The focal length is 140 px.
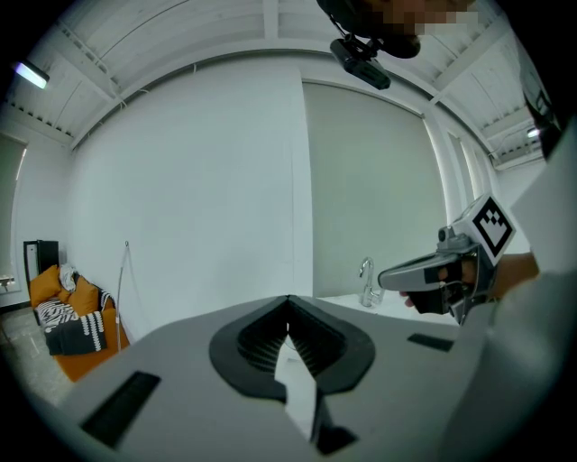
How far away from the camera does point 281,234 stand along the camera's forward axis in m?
0.644

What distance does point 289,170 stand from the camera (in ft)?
2.158

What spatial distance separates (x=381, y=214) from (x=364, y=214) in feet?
0.508

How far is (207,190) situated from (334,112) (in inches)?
45.22

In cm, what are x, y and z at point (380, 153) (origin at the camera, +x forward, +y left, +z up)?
(89.7, -76.0, 62.4)

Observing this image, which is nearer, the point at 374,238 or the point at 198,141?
the point at 198,141

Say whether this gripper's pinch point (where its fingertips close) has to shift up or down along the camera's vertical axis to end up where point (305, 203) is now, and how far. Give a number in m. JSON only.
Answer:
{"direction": "up", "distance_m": 0.184}

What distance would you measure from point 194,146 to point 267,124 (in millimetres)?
456

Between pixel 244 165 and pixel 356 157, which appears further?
pixel 356 157

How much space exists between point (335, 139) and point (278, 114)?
467mm

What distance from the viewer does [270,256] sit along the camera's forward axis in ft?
2.091

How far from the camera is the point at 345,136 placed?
0.883 meters

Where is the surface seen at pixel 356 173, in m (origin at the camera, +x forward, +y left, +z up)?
(0.879, -0.496, 0.408)

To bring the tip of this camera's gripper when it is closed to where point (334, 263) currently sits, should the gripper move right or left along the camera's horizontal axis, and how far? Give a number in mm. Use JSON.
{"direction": "right", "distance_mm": 297}

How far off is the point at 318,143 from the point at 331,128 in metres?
0.198

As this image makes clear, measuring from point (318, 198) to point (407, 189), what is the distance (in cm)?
82.7

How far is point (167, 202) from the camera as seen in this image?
0.620 metres

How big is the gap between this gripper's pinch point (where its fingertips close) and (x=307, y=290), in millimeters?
588

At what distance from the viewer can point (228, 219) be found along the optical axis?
63.6 cm

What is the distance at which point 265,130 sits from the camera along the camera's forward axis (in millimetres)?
664

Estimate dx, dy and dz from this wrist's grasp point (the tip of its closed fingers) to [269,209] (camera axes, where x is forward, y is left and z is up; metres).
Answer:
(0.536, 0.099, 0.151)

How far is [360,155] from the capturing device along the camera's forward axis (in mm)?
885

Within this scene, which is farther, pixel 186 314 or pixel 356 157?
pixel 356 157

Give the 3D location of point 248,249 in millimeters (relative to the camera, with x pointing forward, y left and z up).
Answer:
(635, 191, -94)

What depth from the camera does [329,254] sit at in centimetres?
85.8
